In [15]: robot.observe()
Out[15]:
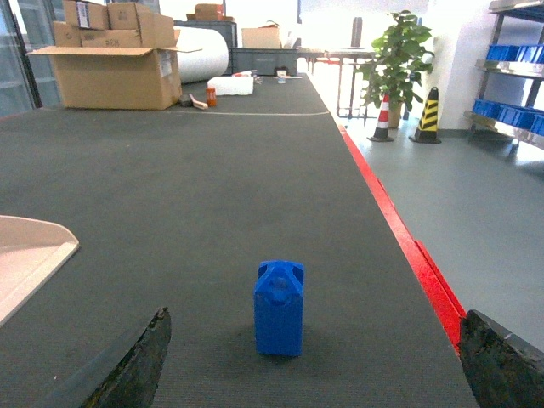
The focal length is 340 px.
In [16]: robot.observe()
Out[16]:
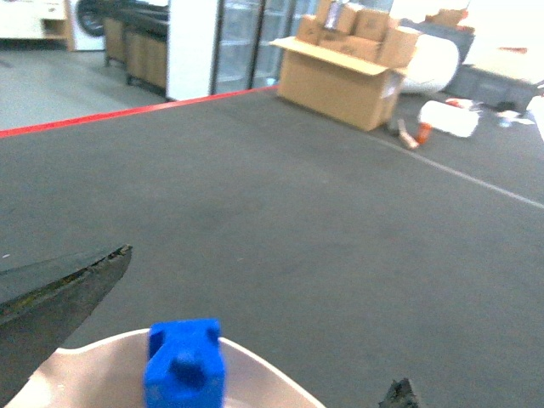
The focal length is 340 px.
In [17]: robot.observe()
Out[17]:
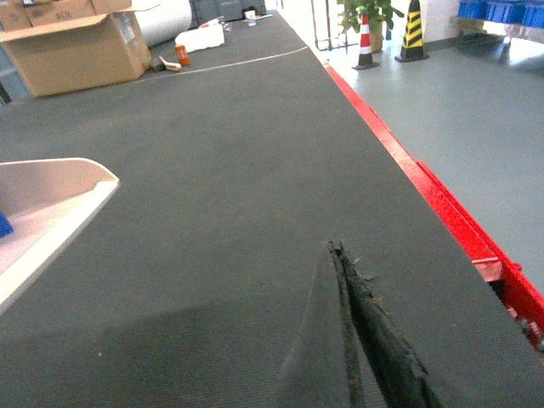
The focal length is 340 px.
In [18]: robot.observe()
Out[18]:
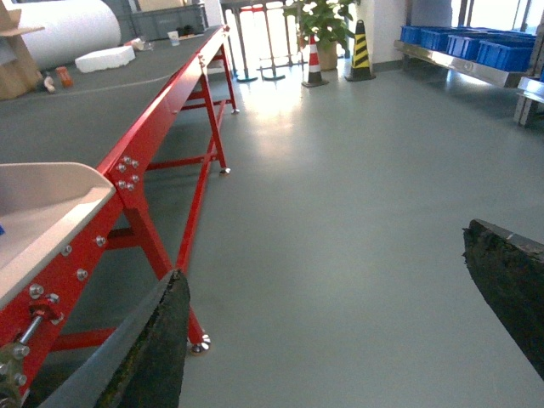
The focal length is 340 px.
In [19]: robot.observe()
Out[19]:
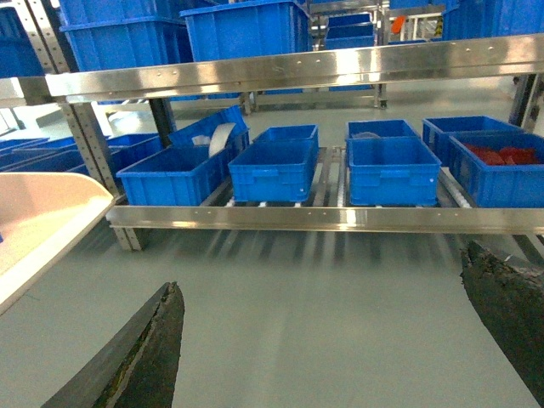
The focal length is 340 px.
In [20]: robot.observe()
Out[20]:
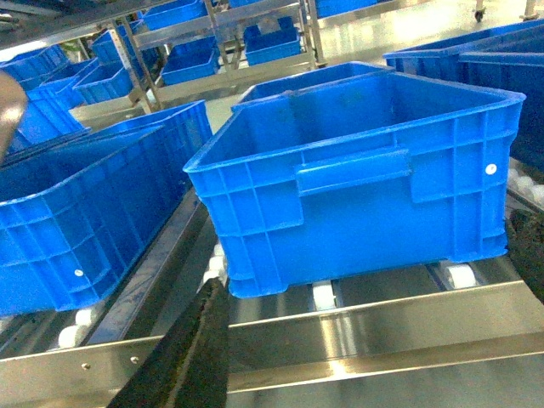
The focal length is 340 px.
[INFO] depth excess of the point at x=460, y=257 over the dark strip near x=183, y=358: 30.5 centimeters
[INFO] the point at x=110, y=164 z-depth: 50.5 centimeters
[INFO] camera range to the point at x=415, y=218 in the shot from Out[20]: 35.7 centimeters
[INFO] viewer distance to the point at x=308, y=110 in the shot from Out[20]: 74.4 centimeters
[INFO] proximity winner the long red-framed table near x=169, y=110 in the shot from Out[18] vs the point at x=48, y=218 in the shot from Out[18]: the point at x=48, y=218 in the shot from Out[18]
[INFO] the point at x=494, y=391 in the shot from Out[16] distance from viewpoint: 45.0 centimeters
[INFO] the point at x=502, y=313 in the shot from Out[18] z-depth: 8.9 centimeters
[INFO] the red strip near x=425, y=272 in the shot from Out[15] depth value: 45.1 centimeters
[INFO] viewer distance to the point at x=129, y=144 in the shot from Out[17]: 80.7 centimeters
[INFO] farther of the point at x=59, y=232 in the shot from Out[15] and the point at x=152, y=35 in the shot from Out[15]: the point at x=152, y=35 in the shot from Out[15]
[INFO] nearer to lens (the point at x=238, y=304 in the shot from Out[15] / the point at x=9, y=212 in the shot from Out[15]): the point at x=238, y=304 in the shot from Out[15]
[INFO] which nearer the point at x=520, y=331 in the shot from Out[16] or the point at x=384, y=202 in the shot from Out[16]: the point at x=520, y=331 in the shot from Out[16]
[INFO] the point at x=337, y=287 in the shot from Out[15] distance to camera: 43.1 centimeters
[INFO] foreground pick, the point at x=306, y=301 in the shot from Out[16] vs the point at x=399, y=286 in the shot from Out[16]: the point at x=306, y=301 in the shot from Out[16]
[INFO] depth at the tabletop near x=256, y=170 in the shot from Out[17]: 60.8 centimeters
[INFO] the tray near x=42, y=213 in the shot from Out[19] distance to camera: 31.0 centimeters
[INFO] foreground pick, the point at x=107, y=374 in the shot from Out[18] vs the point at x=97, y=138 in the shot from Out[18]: the point at x=107, y=374 in the shot from Out[18]
